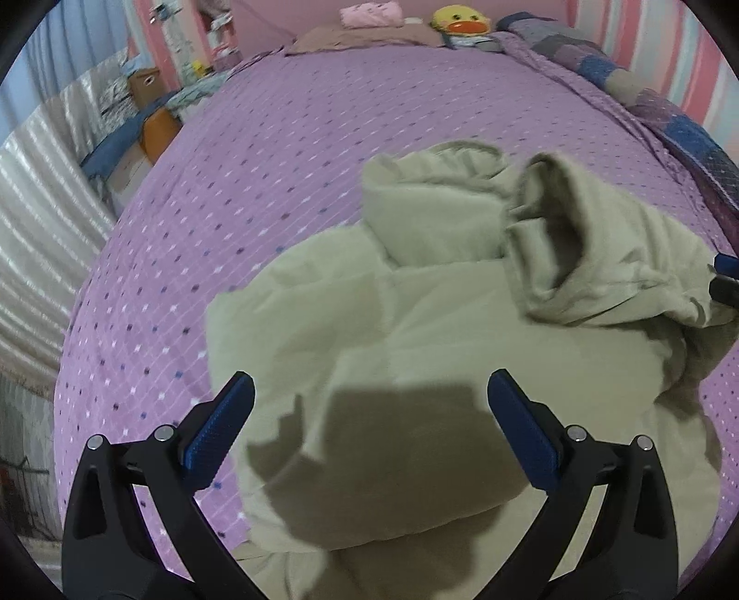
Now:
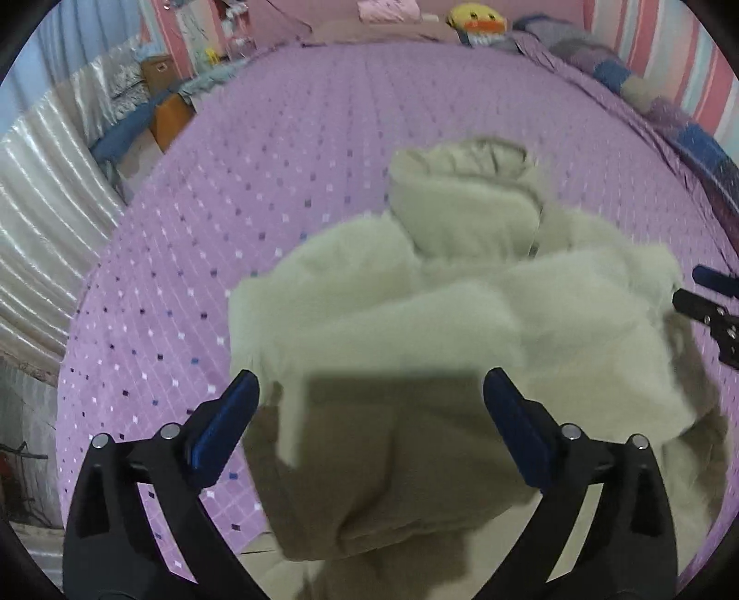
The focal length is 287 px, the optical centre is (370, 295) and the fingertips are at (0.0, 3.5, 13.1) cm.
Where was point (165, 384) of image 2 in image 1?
[152, 397]
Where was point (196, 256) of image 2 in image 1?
[178, 272]
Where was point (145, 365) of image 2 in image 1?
[133, 379]
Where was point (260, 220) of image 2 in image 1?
[238, 235]
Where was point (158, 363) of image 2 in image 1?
[145, 378]
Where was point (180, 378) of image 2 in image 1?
[166, 392]
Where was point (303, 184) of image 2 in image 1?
[281, 196]
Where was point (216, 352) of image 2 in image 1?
[197, 366]
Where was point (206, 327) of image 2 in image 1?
[187, 342]
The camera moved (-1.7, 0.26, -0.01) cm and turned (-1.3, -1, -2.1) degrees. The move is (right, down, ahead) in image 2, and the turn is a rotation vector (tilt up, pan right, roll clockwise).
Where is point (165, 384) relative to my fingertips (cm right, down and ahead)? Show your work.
In image 1: (152, 397)
Lens distortion: too large to triangulate
Depth ≈ 20.7 cm
Right of the camera ≈ -19.2 cm
Down from the camera ≈ 8.3 cm
Offset = (right, down, depth) − fingertips = (-19.2, 8.3, 20.7) − (0.0, 3.5, 13.1) = (-19.2, 4.8, 7.6) cm
Is that point where the fingertips would close? no
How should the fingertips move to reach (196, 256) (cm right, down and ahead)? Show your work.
In image 1: (178, 272)
Lens distortion: too large to triangulate
Depth ≈ 26.3 cm
Right of the camera ≈ -18.6 cm
Down from the camera ≈ -4.2 cm
Offset = (right, down, depth) − fingertips = (-18.6, -4.2, 26.3) − (0.0, 3.5, 13.1) = (-18.6, -7.7, 13.2) cm
Is that point where the fingertips would close? no
